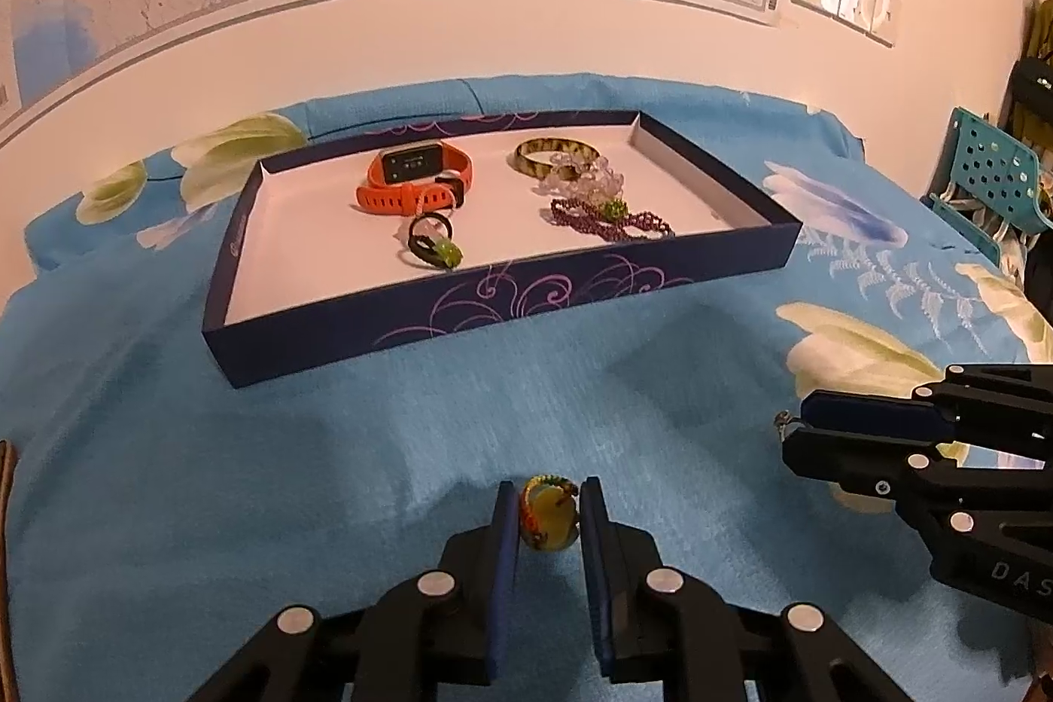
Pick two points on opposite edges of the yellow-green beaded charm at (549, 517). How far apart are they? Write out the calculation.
Real size ≈ 2.2 cm
Edge pixels: (549, 474), (549, 552)
Size in pixels = 552 - 474 = 78 px
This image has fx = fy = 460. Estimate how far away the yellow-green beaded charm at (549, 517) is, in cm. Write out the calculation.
Distance from the camera = focal length * real size / size in pixels = 460 * 2.2 / 78 = 13.0 cm
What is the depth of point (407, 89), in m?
0.320
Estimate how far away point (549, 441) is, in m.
0.157
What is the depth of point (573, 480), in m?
0.147
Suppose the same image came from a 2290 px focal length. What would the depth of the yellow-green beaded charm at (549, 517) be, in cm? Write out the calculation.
Distance from the camera = focal length * real size / size in pixels = 2290 * 2.2 / 78 = 64.6 cm
